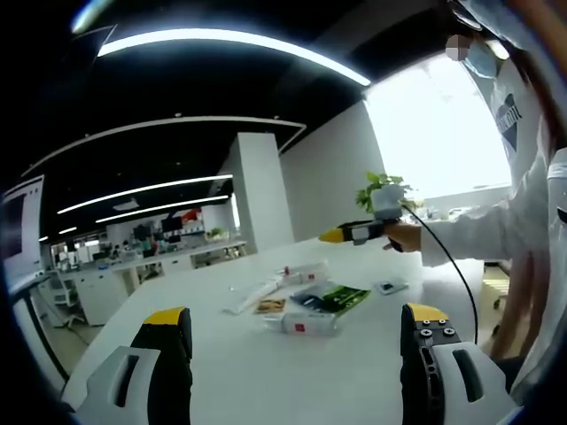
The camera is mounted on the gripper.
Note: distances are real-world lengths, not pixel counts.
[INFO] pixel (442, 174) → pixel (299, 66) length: 206 cm
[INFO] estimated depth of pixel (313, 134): 285 cm
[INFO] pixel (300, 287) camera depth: 46 cm
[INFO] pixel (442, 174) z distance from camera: 151 cm
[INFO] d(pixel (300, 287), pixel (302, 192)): 291 cm
